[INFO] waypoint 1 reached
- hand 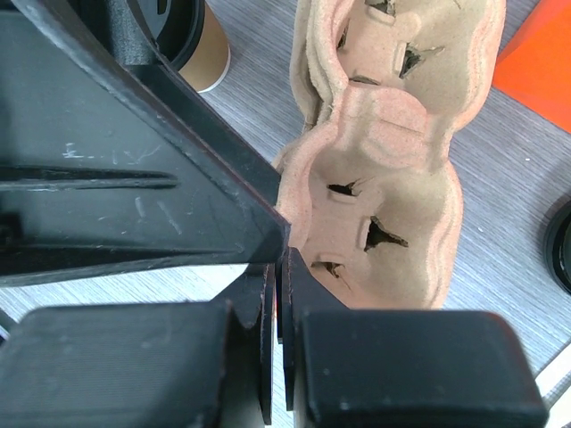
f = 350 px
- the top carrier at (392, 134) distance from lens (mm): 165
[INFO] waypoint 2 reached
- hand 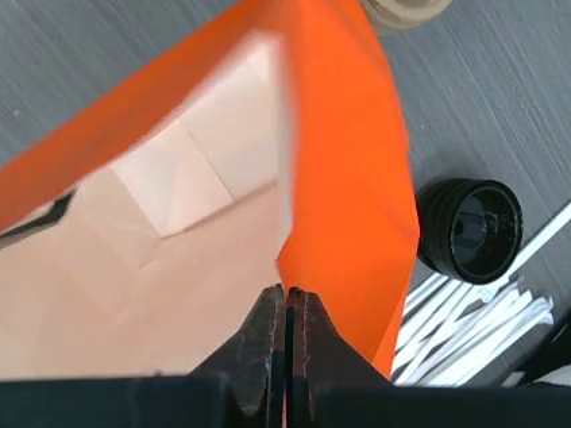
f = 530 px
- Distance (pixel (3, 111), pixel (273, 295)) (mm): 339
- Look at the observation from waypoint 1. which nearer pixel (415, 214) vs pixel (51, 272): pixel (51, 272)
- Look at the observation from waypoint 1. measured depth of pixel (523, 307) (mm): 280
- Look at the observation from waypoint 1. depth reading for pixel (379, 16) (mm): 184
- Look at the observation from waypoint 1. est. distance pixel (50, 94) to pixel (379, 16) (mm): 167
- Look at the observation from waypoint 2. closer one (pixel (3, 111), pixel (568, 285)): pixel (3, 111)
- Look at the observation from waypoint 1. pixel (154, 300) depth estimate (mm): 349
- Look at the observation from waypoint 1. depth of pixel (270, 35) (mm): 300
